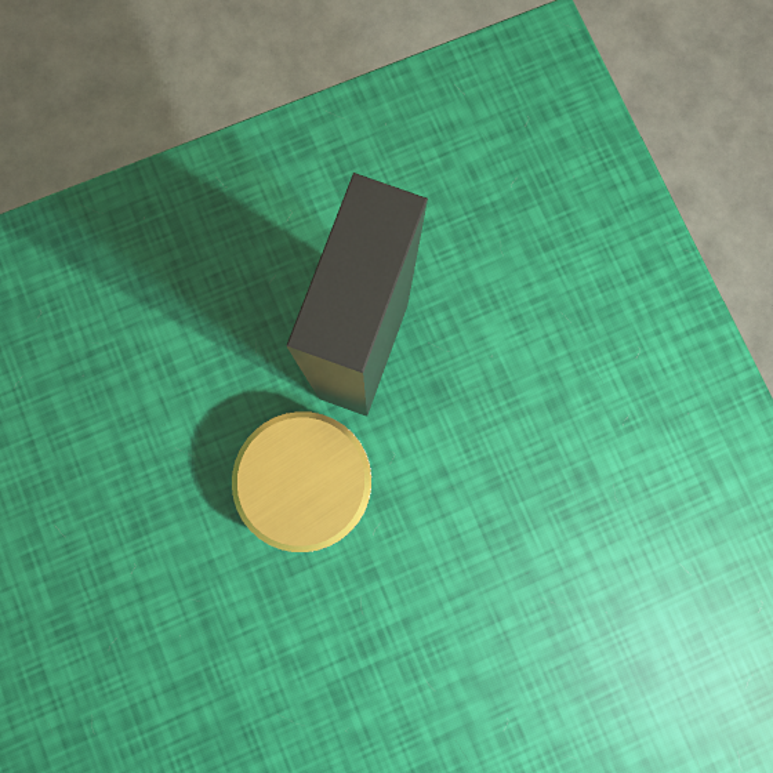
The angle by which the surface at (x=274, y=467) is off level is 0°.
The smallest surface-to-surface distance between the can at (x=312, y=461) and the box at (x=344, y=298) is 0.4 inches.
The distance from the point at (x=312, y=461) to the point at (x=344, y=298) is 6.4 inches.
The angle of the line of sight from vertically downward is 8°.
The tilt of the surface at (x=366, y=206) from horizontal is 0°.
